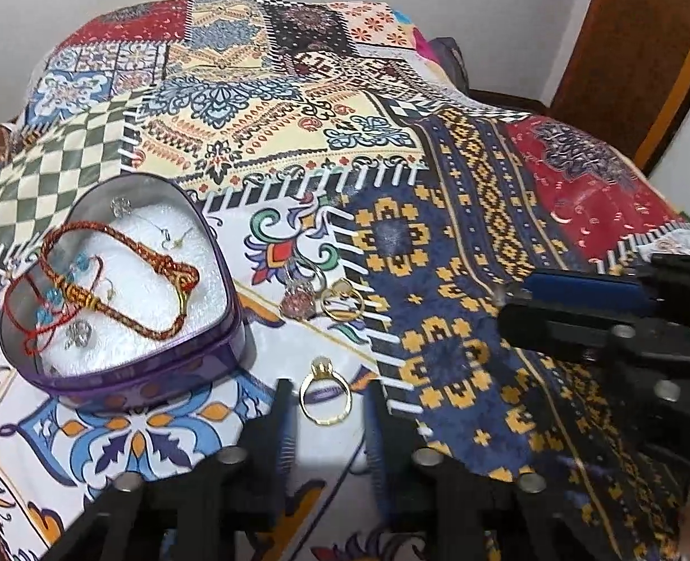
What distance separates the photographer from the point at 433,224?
0.600 ft

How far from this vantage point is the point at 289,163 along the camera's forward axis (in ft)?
0.567

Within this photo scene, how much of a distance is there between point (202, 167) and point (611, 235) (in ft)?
0.833

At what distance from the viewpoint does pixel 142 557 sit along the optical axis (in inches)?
1.73

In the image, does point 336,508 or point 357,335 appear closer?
point 336,508

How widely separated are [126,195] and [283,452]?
0.134 meters

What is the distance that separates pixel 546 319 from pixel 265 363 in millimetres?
104

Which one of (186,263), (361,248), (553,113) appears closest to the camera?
(186,263)

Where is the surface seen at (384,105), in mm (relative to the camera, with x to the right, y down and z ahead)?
(30, -131, 235)

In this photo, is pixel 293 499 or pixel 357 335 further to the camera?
pixel 357 335

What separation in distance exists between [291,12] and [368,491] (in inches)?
27.97

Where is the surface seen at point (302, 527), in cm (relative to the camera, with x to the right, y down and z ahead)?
(-1.3, 8.1, 9.2)

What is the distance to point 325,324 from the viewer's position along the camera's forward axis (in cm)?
14.3

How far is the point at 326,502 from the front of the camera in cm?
9.9

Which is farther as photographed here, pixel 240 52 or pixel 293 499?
pixel 240 52

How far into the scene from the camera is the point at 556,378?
0.137 m

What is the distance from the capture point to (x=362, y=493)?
103 mm

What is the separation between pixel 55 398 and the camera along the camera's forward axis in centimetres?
10.0

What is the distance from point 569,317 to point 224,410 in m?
0.123

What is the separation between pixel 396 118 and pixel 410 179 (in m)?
0.074

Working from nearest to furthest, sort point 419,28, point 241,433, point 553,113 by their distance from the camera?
point 241,433
point 419,28
point 553,113

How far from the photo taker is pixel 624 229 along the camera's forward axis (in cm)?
17.1

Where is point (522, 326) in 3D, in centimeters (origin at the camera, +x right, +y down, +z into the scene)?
(6.2, 1.5, 10.9)
